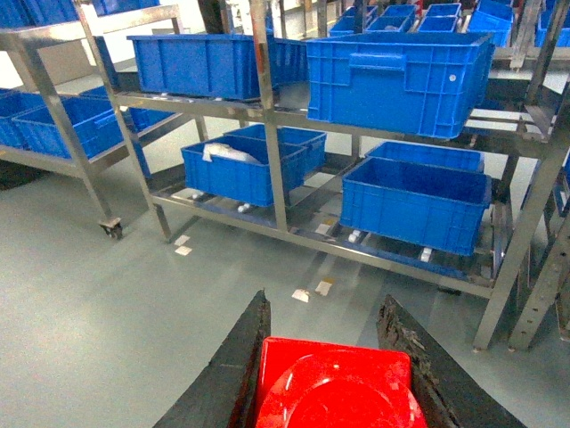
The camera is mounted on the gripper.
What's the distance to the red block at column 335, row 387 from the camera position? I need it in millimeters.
About 68 mm.

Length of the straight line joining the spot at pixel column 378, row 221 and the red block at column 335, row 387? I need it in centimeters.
Straight line: 110.3 cm.

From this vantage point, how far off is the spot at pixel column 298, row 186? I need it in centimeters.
Around 151.8 cm.

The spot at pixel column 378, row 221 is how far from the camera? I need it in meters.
Looks like 1.136 m.

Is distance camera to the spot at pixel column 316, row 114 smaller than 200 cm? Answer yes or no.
yes

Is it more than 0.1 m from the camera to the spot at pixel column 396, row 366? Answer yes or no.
no

